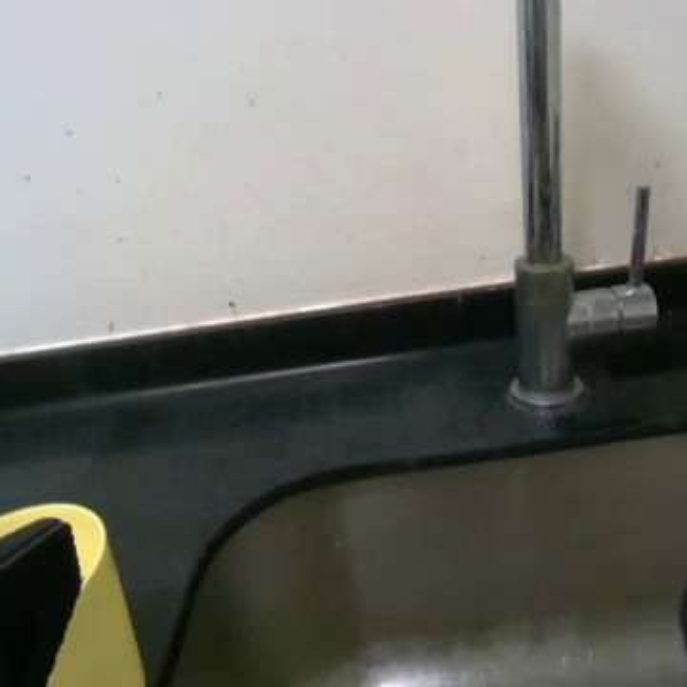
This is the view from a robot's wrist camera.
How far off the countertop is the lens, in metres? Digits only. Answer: 0.243
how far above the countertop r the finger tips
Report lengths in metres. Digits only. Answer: 0.168
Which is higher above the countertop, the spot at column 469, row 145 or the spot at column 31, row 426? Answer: spot at column 469, row 145
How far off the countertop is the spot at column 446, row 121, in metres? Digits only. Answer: 0.174
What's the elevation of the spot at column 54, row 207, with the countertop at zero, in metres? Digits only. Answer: 0.156
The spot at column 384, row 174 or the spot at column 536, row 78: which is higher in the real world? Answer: spot at column 536, row 78
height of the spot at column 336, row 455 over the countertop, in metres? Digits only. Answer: 0.000
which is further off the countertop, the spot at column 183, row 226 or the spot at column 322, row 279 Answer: spot at column 183, row 226
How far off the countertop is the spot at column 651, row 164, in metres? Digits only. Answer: 0.122
